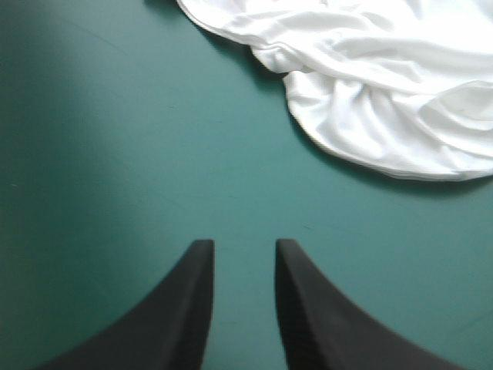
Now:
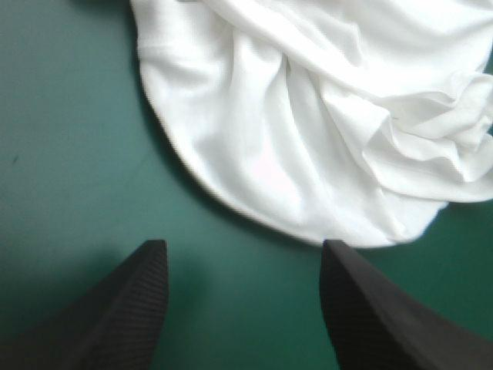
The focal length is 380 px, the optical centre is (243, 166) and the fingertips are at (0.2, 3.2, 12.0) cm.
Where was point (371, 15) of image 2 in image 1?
[423, 56]
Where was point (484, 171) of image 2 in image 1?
out of view
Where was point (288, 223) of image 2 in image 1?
[370, 158]
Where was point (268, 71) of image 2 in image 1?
[352, 91]
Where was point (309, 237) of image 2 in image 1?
[387, 167]
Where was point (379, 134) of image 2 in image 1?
[430, 109]
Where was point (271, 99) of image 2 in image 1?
[359, 105]
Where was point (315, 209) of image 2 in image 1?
[389, 151]
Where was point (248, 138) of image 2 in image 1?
[341, 118]
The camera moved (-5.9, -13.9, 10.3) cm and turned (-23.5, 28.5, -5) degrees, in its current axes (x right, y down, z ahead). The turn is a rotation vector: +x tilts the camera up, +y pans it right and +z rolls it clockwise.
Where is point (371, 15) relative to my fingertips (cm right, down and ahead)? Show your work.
Same point in image 1: (423, 56)
Lens distortion: small
Without the rotation = (423, 56) rotated by (23.5, -28.5, 5) degrees = (252, -112)
Shift in y = -112 − 15 = -127 px
Pixels from centre = -112 − 166 = -278 px
Depth = (focal length × move down − pixels from centre × move ahead) / shift = (380 × (-13.9) − (-278) × 10.3) / (-127) = (-5282 − (-2863.4)) / (-127) = -2418.6 / (-127) = 19.0 cm
Right of the camera = (x − centre x) × depth / focal length = (371 − 243) × 19.0 / 380 = 6.4 cm
Down from the camera = (y − centre y) × depth / focal length = (15 − 166) × 19.0 / 380 = -7.5 cm
Offset = (right, down, depth) − fingertips = (6.4, -7.5, 19.0) − (0.2, 3.2, 12.0) = (6.2, -10.7, 7.0) cm
If I closed now, would that point be between the fingertips? no
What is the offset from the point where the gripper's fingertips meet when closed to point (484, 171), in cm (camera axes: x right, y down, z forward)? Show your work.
Same point in image 1: out of view, so can't triangulate
Estimated depth ≈ 21.9 cm
Right of the camera ≈ 13.7 cm
Down from the camera ≈ 0.3 cm
Offset = (right, down, depth) − fingertips = (13.7, 0.3, 21.9) − (0.2, 3.2, 12.0) = (13.5, -2.9, 9.9) cm
If I closed now, would that point be between the fingertips? no
